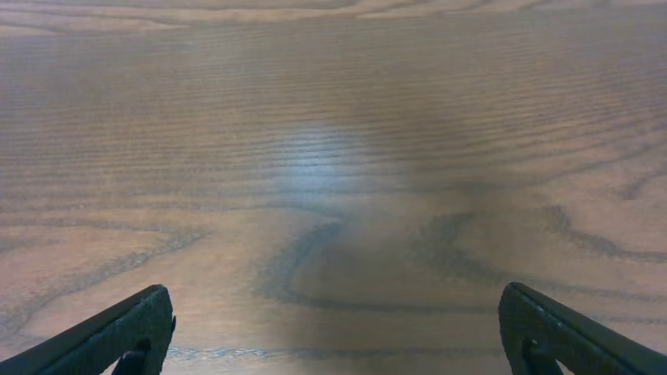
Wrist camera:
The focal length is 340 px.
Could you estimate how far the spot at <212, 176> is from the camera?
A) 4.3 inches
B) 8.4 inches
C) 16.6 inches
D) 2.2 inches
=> B
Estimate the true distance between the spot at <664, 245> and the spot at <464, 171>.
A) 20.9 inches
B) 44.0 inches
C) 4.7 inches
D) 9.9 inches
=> C
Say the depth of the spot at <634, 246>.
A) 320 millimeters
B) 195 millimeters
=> B
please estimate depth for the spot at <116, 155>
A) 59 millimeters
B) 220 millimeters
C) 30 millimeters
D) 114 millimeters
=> B
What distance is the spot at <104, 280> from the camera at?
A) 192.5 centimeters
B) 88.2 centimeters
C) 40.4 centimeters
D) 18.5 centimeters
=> D
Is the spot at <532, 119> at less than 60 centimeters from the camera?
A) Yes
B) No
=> A
